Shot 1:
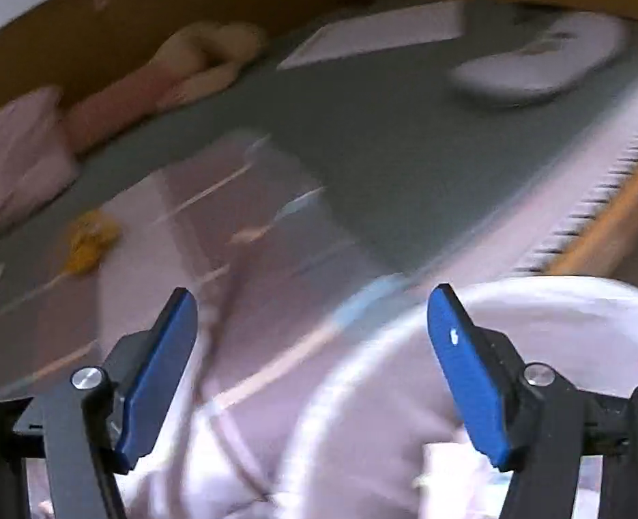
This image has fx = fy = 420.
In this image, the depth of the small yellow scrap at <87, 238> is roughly 57.9 cm.
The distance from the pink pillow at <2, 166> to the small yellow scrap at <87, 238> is 63.1 cm.
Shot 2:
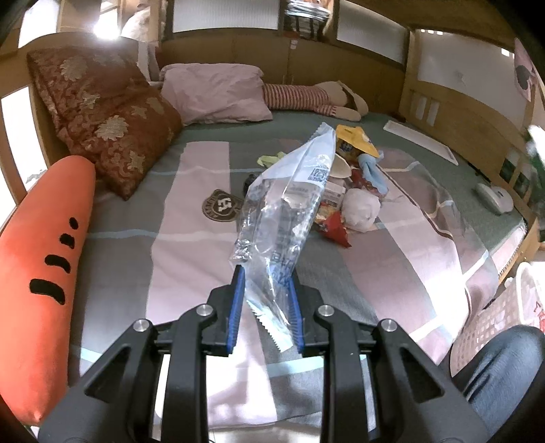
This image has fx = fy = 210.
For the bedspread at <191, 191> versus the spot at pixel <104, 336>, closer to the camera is the spot at pixel <104, 336>.
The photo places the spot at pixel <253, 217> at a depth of 13.0 cm.
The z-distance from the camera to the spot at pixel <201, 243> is 29.9 cm.
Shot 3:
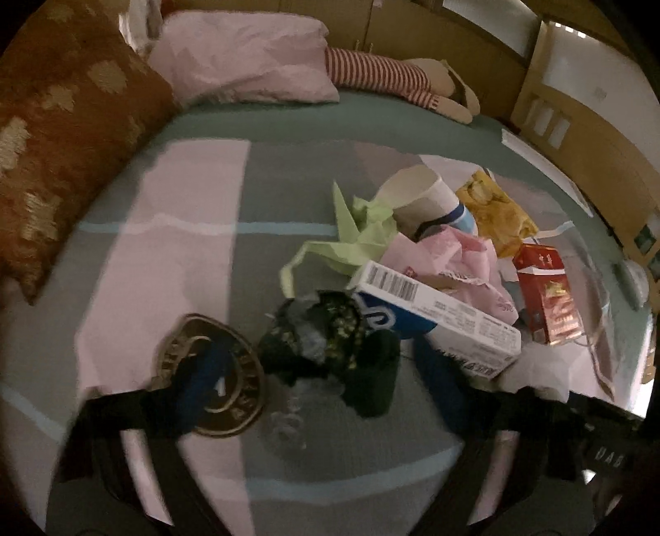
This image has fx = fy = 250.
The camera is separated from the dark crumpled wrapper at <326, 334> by 12.0 cm.
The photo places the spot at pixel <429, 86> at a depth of 65.3 cm.
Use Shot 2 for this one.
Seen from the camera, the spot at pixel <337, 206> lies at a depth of 36.3 cm.
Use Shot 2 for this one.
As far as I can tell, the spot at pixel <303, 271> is 27.3 cm from the camera.
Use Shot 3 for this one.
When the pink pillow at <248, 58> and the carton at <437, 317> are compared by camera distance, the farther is the pink pillow.
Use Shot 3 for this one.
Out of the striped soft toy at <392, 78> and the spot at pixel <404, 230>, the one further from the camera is the striped soft toy at <392, 78>.
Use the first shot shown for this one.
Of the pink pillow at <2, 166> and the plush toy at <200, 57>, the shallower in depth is the pink pillow.
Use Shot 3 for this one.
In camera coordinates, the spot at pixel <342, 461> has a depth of 11.6 cm.
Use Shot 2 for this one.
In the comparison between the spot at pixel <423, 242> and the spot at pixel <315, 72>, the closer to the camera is the spot at pixel <423, 242>.
